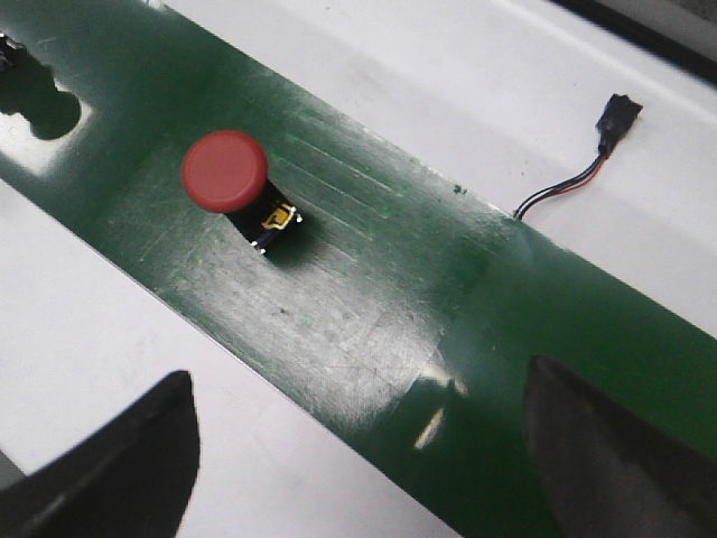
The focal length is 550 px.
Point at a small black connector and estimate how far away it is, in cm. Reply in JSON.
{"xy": [621, 112], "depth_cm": 35.8}
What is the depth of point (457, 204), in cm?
29.7
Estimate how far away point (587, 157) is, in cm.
36.7
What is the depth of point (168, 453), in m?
0.097
